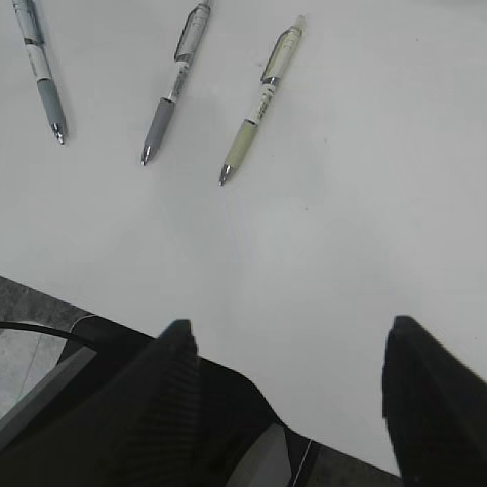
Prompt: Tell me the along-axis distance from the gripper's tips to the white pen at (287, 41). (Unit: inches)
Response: 12.6 in

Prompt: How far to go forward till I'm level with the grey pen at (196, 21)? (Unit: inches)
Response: 13.4 in

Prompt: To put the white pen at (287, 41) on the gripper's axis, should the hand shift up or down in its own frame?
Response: Up

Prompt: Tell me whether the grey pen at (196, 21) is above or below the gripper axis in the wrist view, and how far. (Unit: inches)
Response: Up 2.2 in

